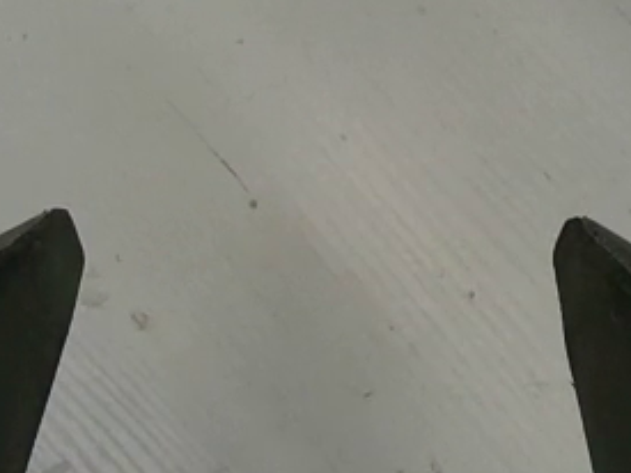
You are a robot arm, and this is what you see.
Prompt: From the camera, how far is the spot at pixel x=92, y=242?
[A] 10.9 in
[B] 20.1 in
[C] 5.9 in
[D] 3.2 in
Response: [A] 10.9 in

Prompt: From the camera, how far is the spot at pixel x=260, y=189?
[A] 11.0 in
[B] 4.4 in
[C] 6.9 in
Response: [A] 11.0 in

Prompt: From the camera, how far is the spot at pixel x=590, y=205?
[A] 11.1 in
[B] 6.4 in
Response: [A] 11.1 in

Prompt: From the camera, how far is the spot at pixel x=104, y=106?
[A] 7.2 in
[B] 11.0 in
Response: [B] 11.0 in

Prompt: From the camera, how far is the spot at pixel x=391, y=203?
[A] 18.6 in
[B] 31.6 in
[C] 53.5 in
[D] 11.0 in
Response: [D] 11.0 in

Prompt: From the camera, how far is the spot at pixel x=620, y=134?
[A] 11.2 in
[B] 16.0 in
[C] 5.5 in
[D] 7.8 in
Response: [A] 11.2 in

